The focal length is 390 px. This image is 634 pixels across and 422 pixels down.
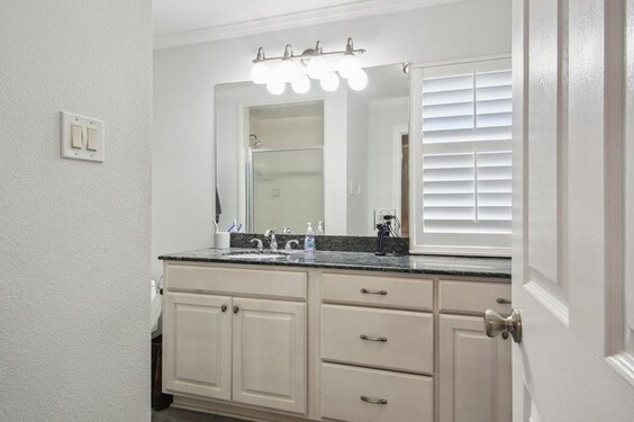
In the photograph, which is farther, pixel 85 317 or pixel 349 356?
pixel 349 356

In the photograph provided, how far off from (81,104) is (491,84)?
205 cm

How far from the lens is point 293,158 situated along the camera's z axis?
2703 mm

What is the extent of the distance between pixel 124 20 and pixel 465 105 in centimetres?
183

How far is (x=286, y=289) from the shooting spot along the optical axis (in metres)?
2.07

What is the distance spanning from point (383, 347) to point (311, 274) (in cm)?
50

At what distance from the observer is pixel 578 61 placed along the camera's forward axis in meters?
0.43

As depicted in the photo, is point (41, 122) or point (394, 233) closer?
point (41, 122)

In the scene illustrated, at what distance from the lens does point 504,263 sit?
2005 millimetres

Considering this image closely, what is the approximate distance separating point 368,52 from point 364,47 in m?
0.04

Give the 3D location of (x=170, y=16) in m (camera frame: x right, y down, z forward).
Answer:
(-0.98, -1.31, 2.65)

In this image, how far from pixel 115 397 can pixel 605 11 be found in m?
1.24

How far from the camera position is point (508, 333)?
0.76 meters

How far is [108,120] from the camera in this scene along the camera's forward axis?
40.1 inches

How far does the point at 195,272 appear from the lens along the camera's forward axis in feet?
7.44

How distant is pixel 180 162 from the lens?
2983mm

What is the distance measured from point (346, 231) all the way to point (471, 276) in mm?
966

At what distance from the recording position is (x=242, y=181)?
284 cm

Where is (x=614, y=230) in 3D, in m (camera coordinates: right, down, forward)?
(0.28, 0.02, 0.35)

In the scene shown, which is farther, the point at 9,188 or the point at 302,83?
the point at 302,83

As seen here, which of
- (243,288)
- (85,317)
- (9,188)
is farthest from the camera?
(243,288)

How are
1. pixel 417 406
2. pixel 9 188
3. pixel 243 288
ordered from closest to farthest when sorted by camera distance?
pixel 9 188
pixel 417 406
pixel 243 288

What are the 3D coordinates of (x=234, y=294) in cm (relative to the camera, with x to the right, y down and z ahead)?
(-45, 45, 218)
